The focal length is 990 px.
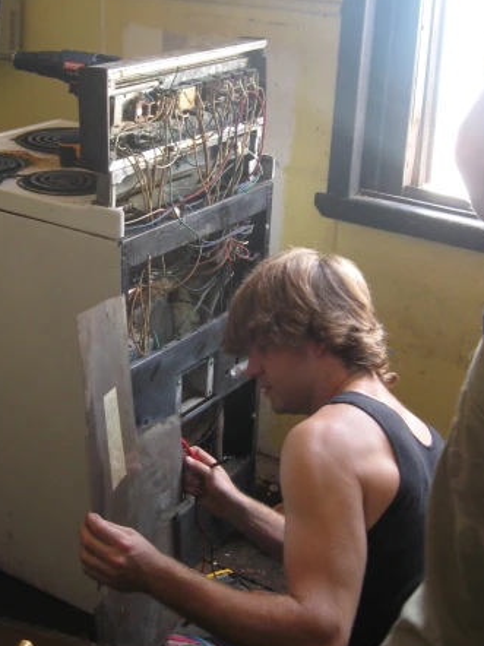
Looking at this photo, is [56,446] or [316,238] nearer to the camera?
[56,446]

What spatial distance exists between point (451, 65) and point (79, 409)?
1212mm

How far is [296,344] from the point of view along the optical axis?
158 cm

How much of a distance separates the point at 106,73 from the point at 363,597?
97 cm

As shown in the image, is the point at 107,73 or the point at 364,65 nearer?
the point at 107,73

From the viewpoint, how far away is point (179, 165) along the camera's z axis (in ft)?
6.74

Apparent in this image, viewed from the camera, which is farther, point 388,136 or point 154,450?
point 388,136

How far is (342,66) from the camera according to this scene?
2.37 m

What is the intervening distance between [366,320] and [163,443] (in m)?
0.41

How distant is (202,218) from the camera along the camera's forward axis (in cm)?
204

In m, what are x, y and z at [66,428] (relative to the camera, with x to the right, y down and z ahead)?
(-0.37, 0.22, 2.08)

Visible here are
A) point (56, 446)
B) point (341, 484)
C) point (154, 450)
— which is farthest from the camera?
point (56, 446)

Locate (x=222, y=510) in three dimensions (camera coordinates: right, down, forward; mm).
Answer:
(-34, 332, 1778)

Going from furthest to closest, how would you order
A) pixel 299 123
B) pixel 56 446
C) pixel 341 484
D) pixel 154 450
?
pixel 299 123, pixel 56 446, pixel 154 450, pixel 341 484

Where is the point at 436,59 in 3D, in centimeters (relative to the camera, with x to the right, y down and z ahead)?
(47, -64, 238)

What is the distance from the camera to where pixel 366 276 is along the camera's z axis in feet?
8.14

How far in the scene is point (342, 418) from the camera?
4.62 feet

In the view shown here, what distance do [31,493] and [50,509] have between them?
0.06 meters

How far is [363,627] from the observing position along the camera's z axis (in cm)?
152

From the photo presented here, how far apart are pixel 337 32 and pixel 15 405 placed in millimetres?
1161

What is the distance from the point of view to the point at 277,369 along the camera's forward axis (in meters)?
1.62

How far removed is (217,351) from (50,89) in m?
1.15

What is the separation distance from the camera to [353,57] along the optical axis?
92.7 inches
